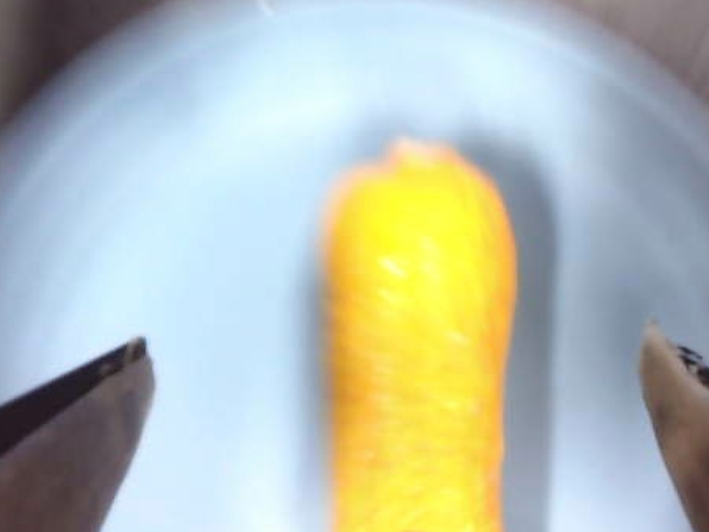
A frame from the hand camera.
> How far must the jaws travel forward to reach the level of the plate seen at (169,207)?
About 5.3 cm.
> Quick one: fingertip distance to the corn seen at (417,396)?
About 0.9 cm.
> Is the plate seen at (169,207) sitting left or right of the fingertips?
Left.
